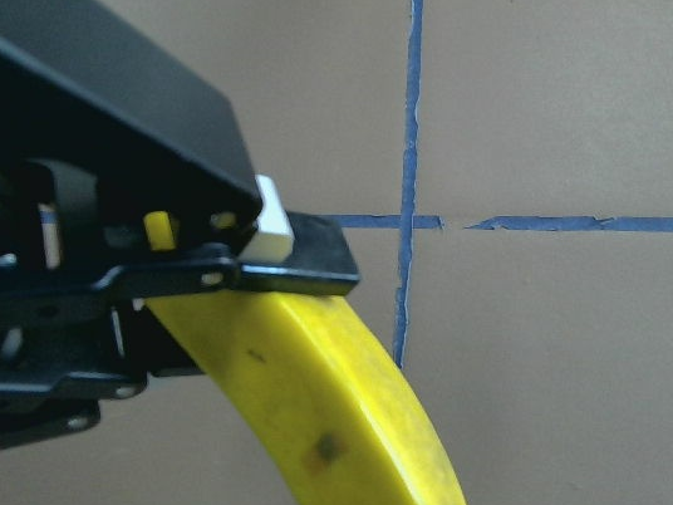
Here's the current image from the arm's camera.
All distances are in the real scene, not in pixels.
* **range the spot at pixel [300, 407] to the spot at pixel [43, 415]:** 58 millimeters
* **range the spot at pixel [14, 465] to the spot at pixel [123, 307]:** 342 millimeters
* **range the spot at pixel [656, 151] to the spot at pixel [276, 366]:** 365 millimeters
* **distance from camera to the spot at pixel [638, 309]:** 356 millimeters
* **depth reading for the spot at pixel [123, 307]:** 137 millimeters
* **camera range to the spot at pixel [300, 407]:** 115 millimeters
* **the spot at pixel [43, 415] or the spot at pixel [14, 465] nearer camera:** the spot at pixel [43, 415]
